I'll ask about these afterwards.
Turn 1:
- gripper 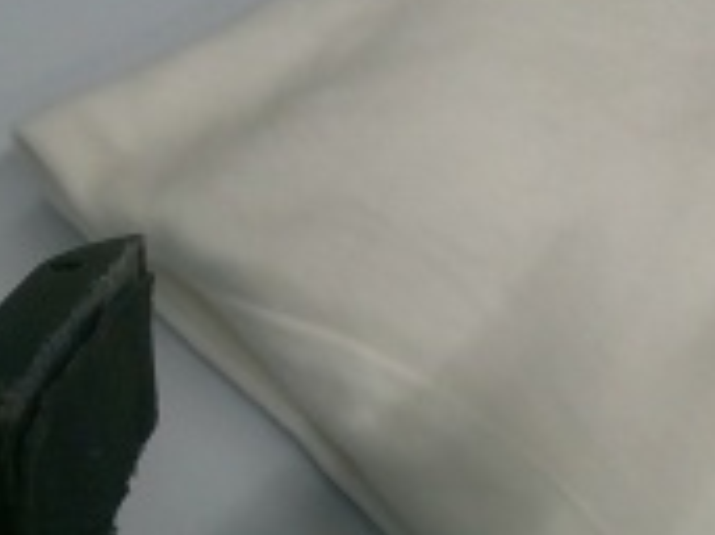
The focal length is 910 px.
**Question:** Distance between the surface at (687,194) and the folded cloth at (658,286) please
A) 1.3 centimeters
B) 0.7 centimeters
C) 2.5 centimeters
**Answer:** C

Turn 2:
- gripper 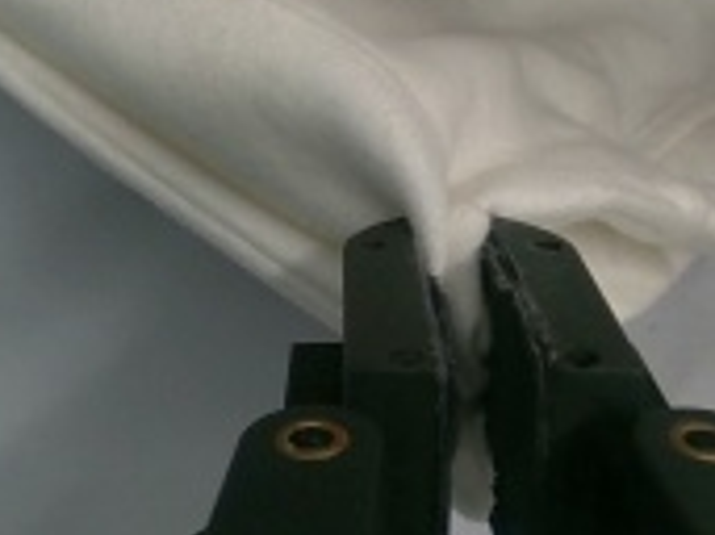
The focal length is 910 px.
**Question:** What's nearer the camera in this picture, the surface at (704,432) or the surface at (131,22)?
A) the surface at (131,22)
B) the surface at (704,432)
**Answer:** B

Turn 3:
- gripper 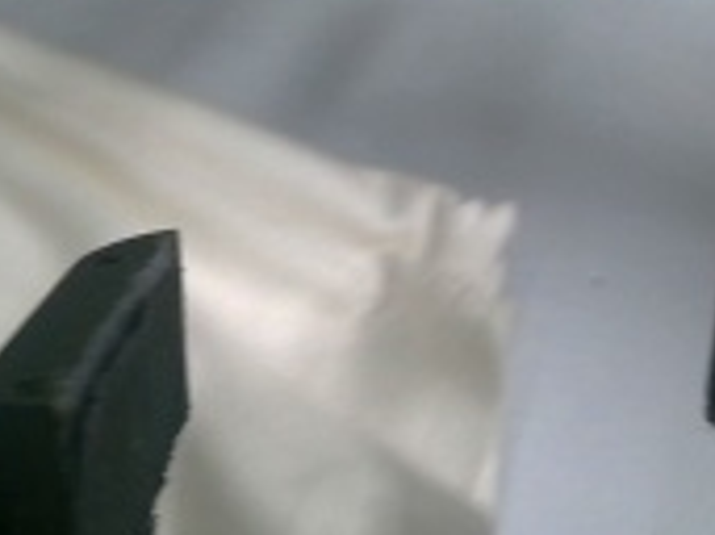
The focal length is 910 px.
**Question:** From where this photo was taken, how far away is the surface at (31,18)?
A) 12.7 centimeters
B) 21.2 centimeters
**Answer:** B

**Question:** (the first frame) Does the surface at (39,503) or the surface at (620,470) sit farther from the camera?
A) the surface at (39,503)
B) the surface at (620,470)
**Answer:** B

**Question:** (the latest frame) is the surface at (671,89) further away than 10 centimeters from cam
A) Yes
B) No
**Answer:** A

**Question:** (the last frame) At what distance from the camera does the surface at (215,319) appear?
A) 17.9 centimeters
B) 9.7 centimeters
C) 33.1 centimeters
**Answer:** A

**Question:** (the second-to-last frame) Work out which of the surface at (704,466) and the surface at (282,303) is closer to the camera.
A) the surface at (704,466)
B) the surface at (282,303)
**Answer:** A

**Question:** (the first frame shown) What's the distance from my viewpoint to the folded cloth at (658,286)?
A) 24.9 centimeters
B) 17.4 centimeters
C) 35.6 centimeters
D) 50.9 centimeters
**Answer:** B

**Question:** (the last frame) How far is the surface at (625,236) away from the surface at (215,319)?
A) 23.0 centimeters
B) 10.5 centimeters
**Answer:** B

